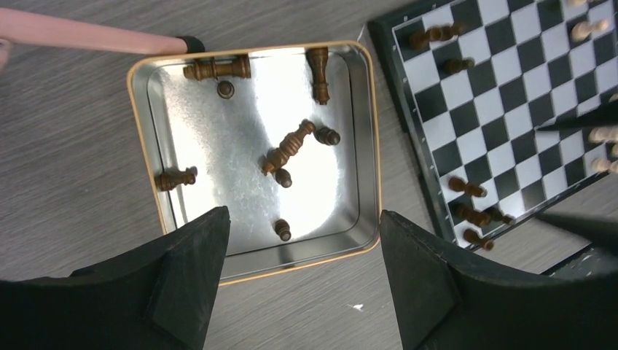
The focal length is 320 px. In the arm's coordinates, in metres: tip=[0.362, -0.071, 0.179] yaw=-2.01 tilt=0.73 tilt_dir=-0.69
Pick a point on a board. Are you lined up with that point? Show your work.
Board: at (541, 78)
Going straight down, the gripper lands at: (270, 170)
Offset right in the picture ≈ 0.299 m
Offset up in the picture ≈ 0.092 m
Picture right, in the arm's axes = (cos(yaw), sin(yaw)) = (cos(-2.01), sin(-2.01)) = (-0.425, -0.905)
Picture up, in the arm's axes = (-sin(yaw), cos(yaw)) = (0.905, -0.425)
Move = offset right · picture right + offset up · picture up = 0.299 · (-0.425, -0.905) + 0.092 · (0.905, -0.425) = (-0.044, -0.310) m
New position = tip + move = (0.362, -0.071) + (-0.044, -0.310) = (0.318, -0.381) m
Distance to move = √((-0.044)² + (-0.310)²) = 0.313 m
Lined up (within 0.02 m)? 0.313 ≥ 0.02, so no
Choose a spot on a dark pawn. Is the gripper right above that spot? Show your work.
Dark pawn: at (327, 136)
Going straight down, the gripper lands at: (270, 170)
Offset right in the picture ≈ 0.051 m
Offset up in the picture ≈ 0.031 m
Picture right, in the arm's axes = (cos(yaw), sin(yaw)) = (cos(-2.01), sin(-2.01)) = (-0.425, -0.905)
Picture up, in the arm's axes = (-sin(yaw), cos(yaw)) = (0.905, -0.425)
Move = offset right · picture right + offset up · picture up = 0.051 · (-0.425, -0.905) + 0.031 · (0.905, -0.425) = (0.006, -0.059) m
New position = tip + move = (0.362, -0.071) + (0.006, -0.059) = (0.368, -0.130) m
Distance to move = √(0.006² + (-0.059)²) = 0.059 m
Lined up (within 0.02 m)? 0.059 ≥ 0.02, so no
